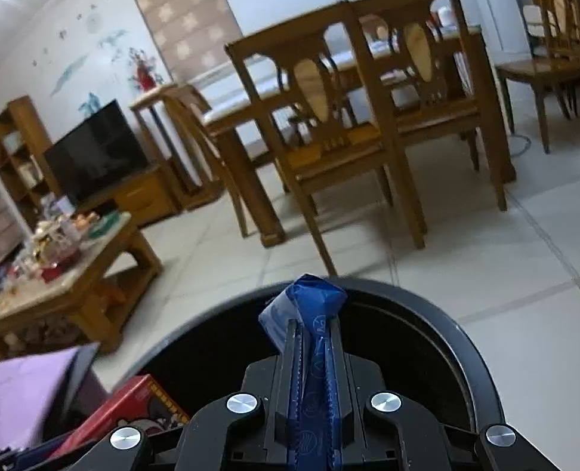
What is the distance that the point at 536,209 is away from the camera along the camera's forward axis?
137.2cm

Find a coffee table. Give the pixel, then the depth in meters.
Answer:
[65,276], 1.726 meters

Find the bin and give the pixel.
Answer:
[447, 341]

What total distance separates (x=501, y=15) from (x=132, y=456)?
3.344 metres

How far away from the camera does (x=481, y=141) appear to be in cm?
201.8

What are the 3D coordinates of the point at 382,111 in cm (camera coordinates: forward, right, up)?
(128.9, 33.6, 46.0)

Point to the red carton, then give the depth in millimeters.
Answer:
(137, 410), 182 millimeters

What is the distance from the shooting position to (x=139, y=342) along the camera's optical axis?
1.760 meters

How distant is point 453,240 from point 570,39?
1.617m

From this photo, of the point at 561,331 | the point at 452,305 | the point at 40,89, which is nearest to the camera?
the point at 561,331

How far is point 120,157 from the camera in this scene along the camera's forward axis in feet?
10.635

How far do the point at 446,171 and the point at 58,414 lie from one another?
2112 mm

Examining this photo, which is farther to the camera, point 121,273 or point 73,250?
point 121,273

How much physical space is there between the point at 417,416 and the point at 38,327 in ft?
9.098

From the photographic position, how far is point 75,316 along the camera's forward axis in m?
1.669

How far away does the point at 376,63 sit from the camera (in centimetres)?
130.2

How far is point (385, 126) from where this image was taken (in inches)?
51.64

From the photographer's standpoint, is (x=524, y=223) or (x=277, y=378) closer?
(x=277, y=378)

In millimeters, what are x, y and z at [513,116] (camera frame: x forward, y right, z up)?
(2285, 1640, 899)

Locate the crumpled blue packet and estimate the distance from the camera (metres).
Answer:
(310,317), 0.136 metres

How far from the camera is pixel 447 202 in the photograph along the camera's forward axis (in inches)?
67.27
